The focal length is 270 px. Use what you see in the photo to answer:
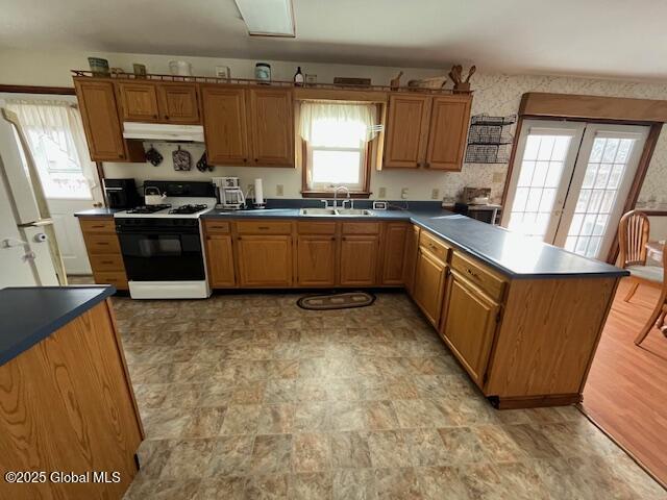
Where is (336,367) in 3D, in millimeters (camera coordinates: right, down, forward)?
(19, 876, 2051)

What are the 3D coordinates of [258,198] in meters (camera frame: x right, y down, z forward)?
(-0.87, -0.60, 3.20)

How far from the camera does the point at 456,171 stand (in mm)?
3230

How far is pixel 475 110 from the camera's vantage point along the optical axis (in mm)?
3256

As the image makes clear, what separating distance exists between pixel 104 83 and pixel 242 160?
1.43 meters

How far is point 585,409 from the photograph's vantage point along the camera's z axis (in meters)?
1.73

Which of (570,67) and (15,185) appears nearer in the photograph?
(15,185)

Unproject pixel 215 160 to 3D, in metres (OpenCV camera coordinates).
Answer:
(-1.27, -0.95, 2.94)

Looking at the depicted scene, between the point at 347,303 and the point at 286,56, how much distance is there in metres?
2.70

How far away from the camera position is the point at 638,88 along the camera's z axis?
3.32 metres

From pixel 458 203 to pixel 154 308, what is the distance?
11.9ft

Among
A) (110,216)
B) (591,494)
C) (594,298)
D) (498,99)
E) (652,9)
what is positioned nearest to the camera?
(591,494)

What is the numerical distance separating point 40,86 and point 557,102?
575 centimetres

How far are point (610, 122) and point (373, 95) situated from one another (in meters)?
3.09

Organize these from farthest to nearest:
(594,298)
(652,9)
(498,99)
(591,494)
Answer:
(498,99) → (652,9) → (594,298) → (591,494)

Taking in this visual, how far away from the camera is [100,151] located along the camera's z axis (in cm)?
284

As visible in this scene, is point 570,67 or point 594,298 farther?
point 570,67

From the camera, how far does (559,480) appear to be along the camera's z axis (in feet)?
4.35

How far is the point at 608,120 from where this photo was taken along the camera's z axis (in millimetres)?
3395

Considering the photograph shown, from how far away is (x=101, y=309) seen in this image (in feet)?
3.61

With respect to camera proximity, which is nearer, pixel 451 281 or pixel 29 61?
pixel 451 281

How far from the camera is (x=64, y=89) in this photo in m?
2.95

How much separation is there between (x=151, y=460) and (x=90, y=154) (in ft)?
9.82
